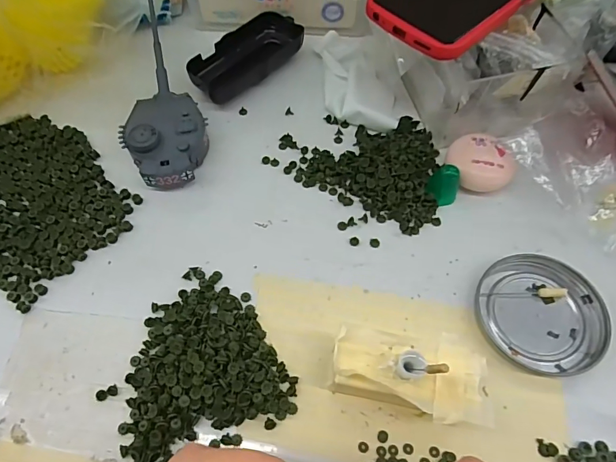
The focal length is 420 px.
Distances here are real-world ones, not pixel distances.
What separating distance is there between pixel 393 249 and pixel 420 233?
1.01 inches

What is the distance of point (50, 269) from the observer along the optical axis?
29.3 cm

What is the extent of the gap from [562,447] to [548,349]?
0.187 ft

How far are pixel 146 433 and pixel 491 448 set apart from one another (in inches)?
8.03

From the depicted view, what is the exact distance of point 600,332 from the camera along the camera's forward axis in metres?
0.28

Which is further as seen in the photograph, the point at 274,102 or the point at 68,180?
the point at 274,102

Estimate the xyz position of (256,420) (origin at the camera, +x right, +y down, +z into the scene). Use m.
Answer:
(-0.033, 0.117, 0.255)

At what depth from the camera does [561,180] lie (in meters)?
0.33

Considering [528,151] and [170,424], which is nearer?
[170,424]

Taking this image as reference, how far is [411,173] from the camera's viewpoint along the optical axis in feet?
1.11

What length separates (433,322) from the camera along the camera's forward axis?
0.29m

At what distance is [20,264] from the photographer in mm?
294

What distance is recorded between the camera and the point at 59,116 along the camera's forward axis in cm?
36.4

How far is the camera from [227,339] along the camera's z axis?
26.6 cm

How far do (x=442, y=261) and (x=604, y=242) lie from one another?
0.374 feet

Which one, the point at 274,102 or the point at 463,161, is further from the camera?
the point at 274,102

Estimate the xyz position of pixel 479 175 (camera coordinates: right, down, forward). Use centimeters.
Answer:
(12.5, -4.1, 32.5)

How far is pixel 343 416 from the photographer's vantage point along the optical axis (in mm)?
259

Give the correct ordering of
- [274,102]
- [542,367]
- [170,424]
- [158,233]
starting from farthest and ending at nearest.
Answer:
[274,102] > [158,233] > [542,367] > [170,424]

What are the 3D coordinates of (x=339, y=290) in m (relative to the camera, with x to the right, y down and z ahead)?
(0.021, 0.042, 0.297)

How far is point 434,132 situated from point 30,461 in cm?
36.9

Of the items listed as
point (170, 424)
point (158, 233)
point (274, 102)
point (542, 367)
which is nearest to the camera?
point (170, 424)

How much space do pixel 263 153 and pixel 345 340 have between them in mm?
176
